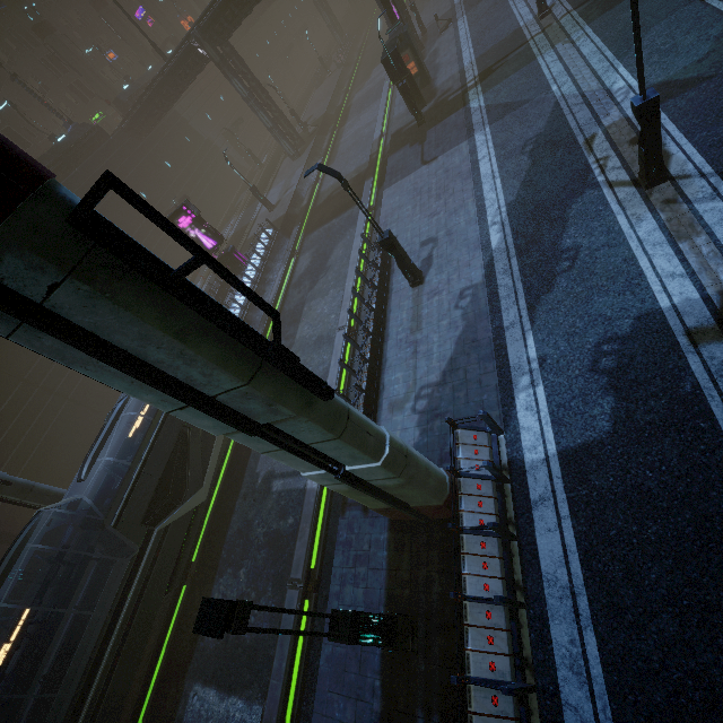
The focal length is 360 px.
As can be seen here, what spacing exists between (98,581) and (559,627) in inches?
594

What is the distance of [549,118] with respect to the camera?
49.1ft

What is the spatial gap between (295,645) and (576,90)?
22.3 metres

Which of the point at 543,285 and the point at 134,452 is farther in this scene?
the point at 134,452

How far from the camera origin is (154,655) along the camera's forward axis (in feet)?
41.9

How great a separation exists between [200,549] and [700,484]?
16338mm

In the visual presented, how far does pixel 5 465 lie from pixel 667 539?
32587mm

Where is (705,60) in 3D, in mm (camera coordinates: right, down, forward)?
(11054, -9675, 11617)

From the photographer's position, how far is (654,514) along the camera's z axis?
661 centimetres

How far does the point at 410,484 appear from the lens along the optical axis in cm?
695

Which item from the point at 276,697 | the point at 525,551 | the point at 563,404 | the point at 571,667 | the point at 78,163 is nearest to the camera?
the point at 571,667

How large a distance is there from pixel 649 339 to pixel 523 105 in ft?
46.3

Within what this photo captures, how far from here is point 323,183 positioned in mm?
31188

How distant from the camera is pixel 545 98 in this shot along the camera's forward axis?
52.2 feet

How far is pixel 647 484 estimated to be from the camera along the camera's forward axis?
6.90 metres

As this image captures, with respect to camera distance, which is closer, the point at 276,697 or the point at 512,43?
the point at 276,697

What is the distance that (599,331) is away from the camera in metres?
9.01

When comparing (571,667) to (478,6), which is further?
(478,6)

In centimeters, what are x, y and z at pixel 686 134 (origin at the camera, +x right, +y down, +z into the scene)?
(948, -661, 1055)

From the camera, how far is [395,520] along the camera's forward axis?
9555 millimetres

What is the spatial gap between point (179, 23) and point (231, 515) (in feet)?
271

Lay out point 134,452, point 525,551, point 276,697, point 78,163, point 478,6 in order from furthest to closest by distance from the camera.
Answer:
point 78,163 → point 478,6 → point 134,452 → point 276,697 → point 525,551

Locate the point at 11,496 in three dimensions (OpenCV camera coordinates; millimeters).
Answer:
(-13102, 5059, 13547)
